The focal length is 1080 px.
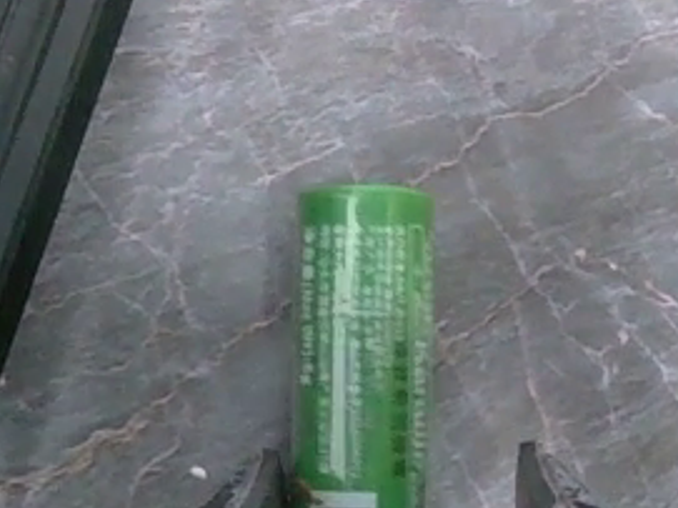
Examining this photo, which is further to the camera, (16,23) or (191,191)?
(191,191)

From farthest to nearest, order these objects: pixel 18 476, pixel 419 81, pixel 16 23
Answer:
1. pixel 419 81
2. pixel 18 476
3. pixel 16 23

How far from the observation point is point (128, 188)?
15.5cm

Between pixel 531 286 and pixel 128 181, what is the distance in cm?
6.2

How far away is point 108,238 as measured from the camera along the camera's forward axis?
15.4 cm

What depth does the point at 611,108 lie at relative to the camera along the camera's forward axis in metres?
0.173

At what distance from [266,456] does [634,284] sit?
0.222 feet

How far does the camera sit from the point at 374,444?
134 millimetres

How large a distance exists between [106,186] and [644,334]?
3.35 inches

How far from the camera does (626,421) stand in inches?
6.57

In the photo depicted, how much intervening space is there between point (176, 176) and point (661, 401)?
83mm

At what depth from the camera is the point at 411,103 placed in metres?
0.166

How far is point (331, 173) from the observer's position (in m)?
0.162

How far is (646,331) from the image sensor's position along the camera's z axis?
17.0 cm

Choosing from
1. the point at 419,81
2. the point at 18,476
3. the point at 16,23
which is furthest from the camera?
the point at 419,81

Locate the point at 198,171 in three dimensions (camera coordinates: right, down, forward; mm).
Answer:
(-20, -11, 158)

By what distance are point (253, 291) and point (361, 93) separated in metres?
0.034

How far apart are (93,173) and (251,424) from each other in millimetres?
41

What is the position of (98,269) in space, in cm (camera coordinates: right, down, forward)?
(-3.3, 0.2, 15.3)

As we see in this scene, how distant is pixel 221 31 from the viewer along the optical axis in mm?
161

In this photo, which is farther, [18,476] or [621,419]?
[621,419]

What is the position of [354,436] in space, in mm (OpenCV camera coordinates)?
(2, 23, 133)

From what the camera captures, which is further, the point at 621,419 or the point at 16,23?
the point at 621,419
